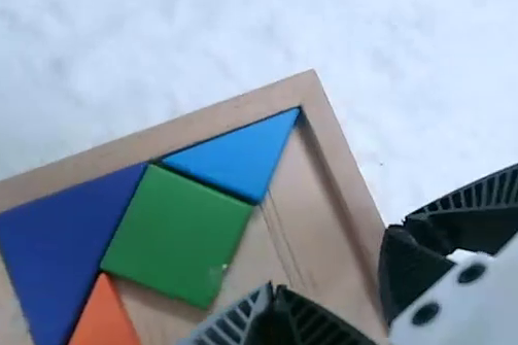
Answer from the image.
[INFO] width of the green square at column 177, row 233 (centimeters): 3.7
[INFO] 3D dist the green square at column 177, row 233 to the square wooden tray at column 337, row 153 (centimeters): 6.3
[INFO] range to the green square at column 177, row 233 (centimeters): 15.2
